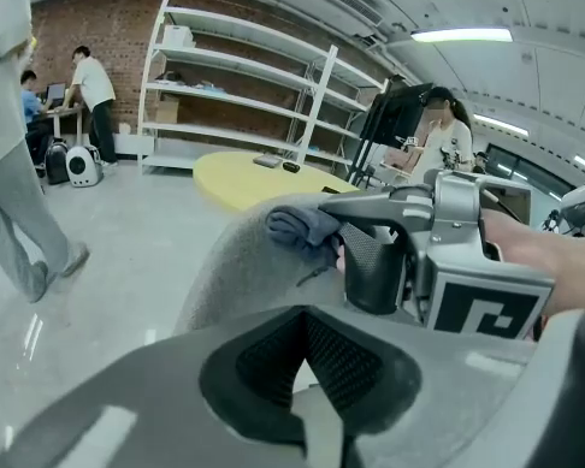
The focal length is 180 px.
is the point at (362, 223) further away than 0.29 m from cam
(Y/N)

N

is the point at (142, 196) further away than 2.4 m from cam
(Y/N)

N

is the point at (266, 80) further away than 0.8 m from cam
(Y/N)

Y

